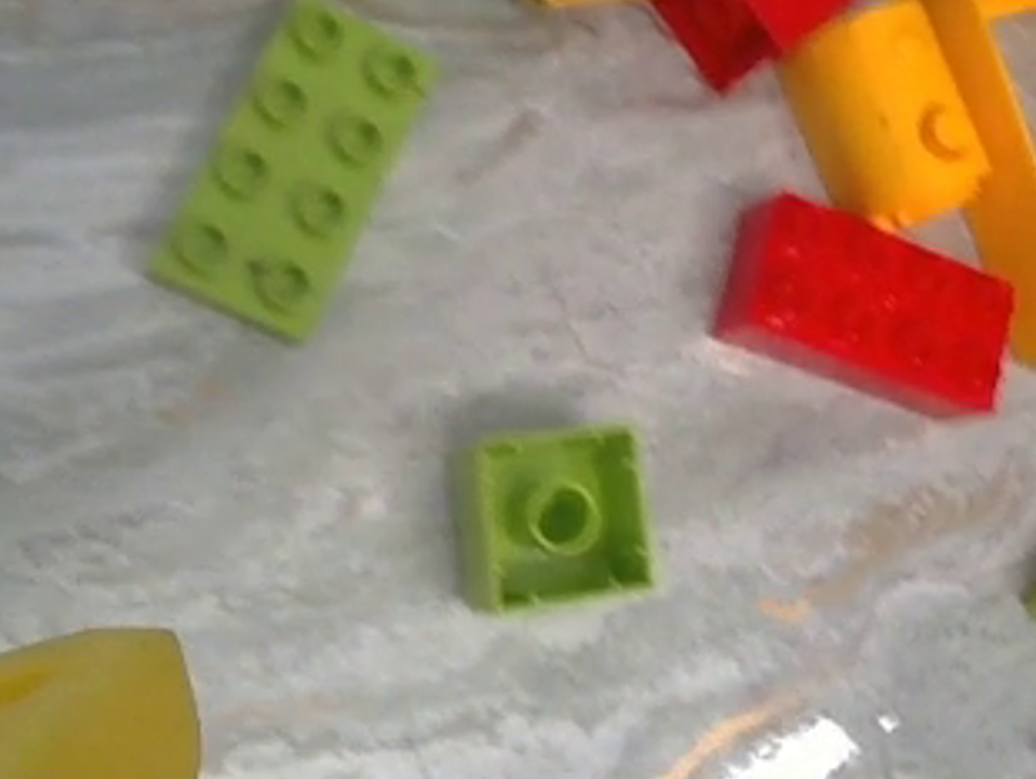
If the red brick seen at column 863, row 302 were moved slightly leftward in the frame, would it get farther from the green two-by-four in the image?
No
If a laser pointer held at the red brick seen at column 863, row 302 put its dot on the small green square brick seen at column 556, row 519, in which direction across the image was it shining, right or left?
Left
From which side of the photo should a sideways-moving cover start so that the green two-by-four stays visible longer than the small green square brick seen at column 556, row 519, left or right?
Right
